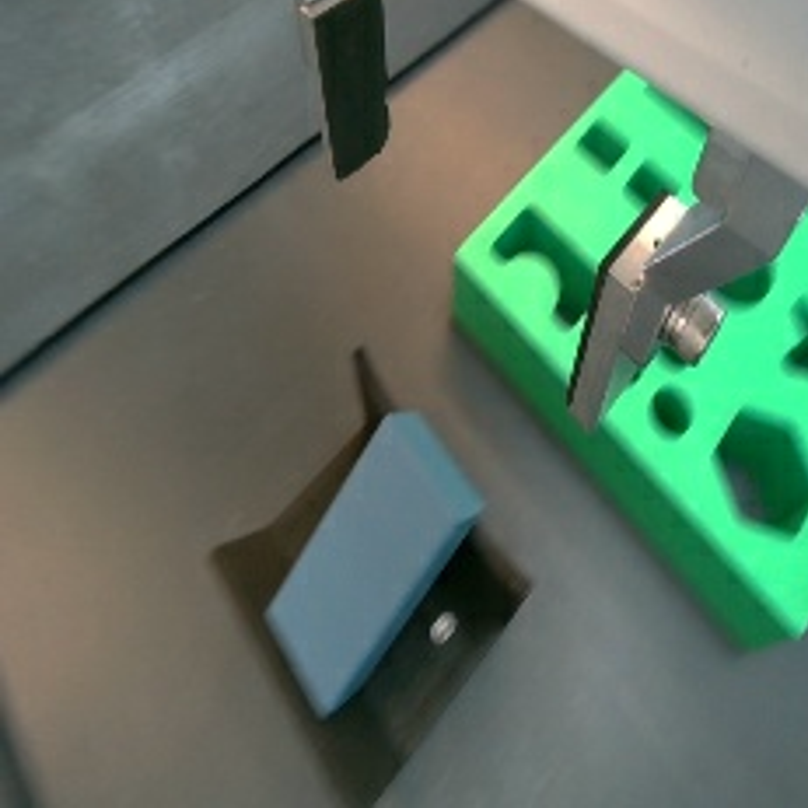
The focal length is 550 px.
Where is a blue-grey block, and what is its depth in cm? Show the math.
Position in the image: (404, 512)
Opposite edges: (315, 532), (422, 597)
Size in pixels = √((422 − 315)² + (597 − 532)²) = 125 px
Real size ≈ 5.6 cm
Distance from the camera = focal length × real size ÷ size in pixels = 550 × 5.6 ÷ 125 = 24.6 cm
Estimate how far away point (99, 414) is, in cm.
33.7
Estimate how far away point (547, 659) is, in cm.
29.4
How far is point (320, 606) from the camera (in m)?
0.26
